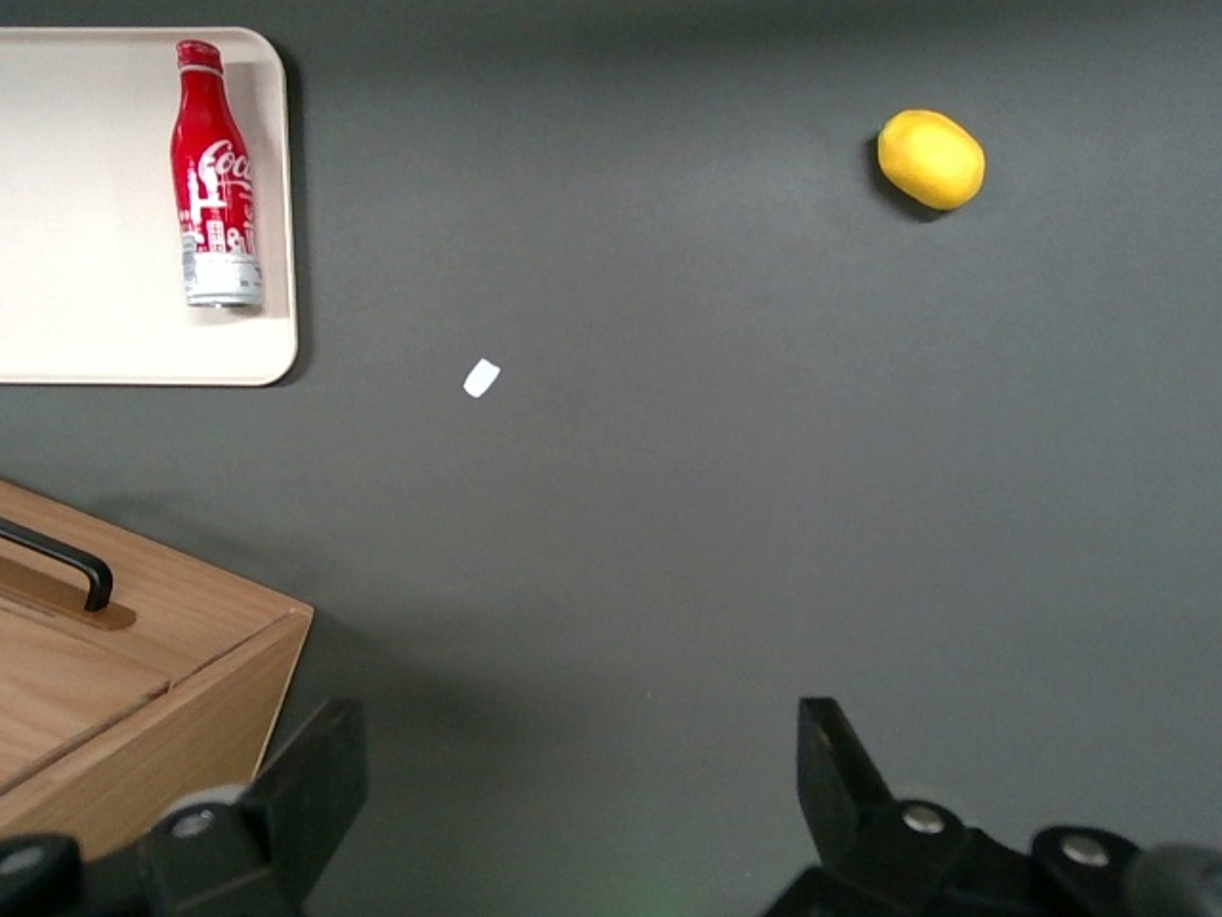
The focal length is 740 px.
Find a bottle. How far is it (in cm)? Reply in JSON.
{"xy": [210, 161], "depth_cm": 53.2}
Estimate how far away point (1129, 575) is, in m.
0.589
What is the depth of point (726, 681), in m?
0.607
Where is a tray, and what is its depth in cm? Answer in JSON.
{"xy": [96, 310], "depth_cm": 58.4}
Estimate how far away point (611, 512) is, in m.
0.593
